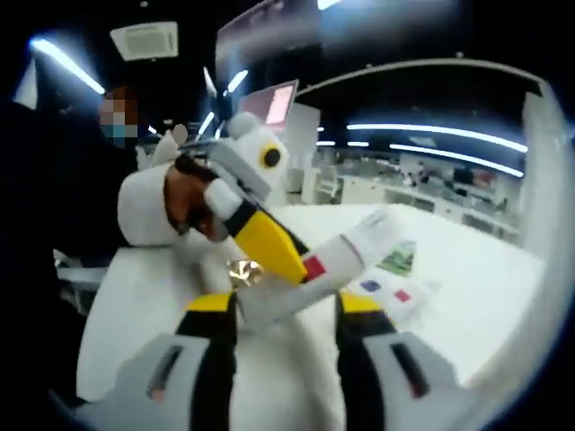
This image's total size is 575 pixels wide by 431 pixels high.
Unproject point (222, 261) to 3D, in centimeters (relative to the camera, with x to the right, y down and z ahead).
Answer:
(-8.3, 6.3, 22.9)

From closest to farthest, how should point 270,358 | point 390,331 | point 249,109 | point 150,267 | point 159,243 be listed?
point 390,331 < point 270,358 < point 150,267 < point 159,243 < point 249,109

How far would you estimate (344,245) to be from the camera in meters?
0.112

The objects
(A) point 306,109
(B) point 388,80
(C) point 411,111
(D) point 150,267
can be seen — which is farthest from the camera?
(A) point 306,109

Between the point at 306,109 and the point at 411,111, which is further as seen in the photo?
the point at 306,109

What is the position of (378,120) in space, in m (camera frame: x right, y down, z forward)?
(2.437, -2.436, 4.114)

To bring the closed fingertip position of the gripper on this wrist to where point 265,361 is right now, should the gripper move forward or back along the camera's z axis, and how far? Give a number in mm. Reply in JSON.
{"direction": "back", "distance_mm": 26}

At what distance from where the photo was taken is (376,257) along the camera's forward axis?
106mm

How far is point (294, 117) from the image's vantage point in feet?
14.257

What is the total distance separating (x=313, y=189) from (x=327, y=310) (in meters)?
3.673

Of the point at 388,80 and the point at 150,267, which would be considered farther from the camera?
the point at 388,80

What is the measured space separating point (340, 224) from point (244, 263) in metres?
0.285

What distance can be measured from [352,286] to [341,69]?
11.729 feet

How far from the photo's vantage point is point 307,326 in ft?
0.460

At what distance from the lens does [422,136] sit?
3.762 metres

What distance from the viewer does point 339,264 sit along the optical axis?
0.109 metres

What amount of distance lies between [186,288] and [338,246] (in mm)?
156

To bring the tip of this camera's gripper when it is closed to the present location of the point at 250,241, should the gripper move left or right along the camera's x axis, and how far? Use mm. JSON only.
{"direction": "left", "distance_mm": 35}

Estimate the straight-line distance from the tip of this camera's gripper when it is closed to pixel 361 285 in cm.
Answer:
11.5

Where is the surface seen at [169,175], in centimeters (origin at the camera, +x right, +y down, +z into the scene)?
(-14.1, -4.5, 19.3)

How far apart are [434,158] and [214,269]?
5480 mm

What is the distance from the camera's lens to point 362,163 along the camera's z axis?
4511 millimetres

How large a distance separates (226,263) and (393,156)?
5455 mm

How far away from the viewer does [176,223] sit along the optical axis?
0.212 m

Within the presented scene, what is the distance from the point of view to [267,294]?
0.115 meters

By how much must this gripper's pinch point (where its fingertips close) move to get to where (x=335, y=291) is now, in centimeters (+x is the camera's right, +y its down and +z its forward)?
(2.0, -0.6, -1.8)

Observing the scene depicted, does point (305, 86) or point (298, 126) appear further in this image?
point (298, 126)
